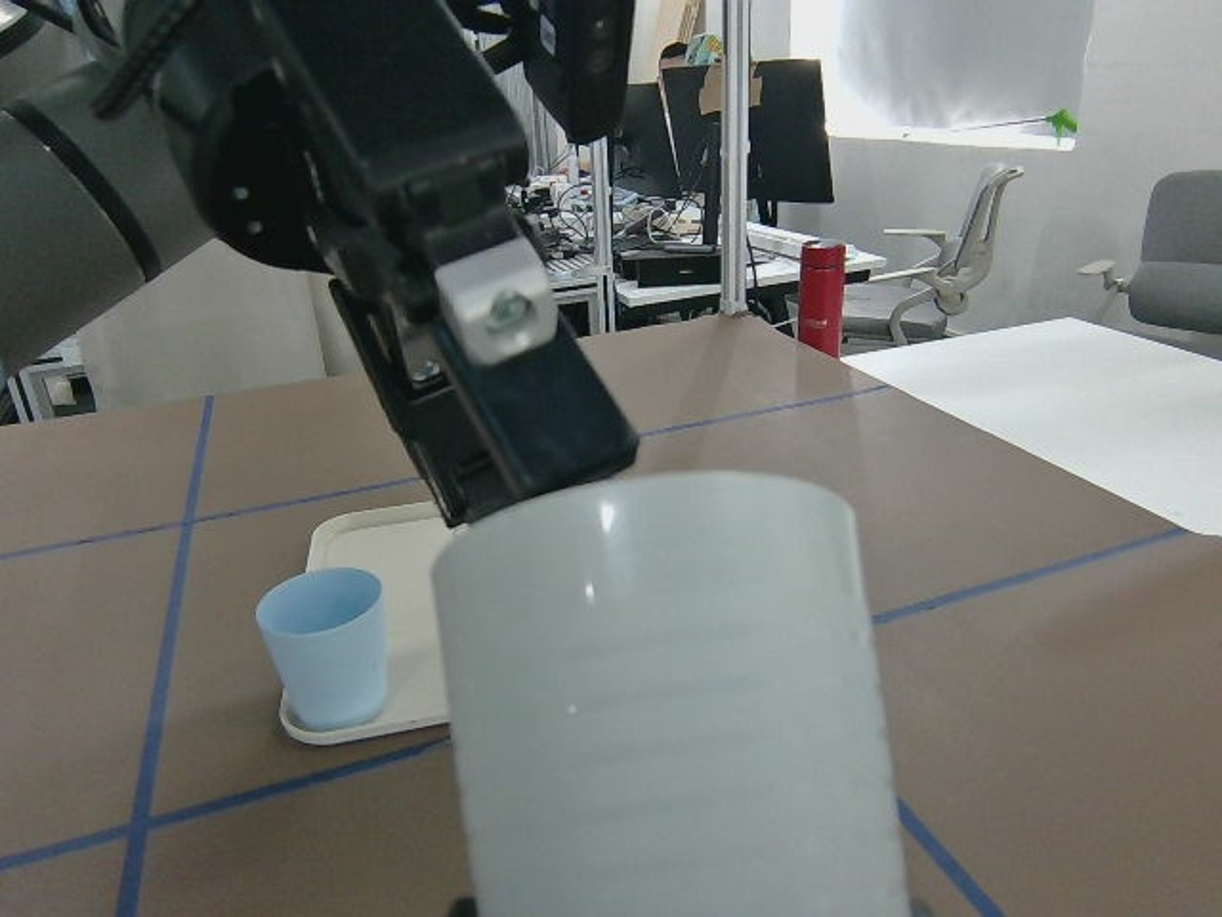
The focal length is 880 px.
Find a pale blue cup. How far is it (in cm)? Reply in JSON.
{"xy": [340, 673], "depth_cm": 54.2}
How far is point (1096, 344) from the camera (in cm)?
150.2
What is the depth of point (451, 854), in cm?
47.2
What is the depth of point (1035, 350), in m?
1.49
